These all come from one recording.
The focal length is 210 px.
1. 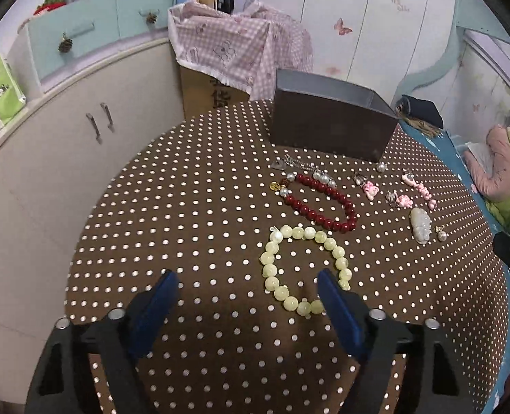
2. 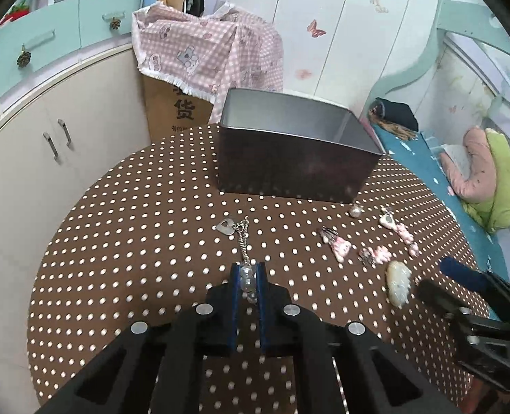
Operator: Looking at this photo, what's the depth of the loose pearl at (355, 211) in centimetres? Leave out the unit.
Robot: 19.5
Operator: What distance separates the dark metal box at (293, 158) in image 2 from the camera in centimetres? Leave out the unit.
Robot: 16.5
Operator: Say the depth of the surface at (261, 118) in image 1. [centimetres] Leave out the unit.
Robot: 27.3
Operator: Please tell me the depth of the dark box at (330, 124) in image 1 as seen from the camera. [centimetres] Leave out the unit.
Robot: 20.3
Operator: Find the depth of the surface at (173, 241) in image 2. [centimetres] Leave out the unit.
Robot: 15.5
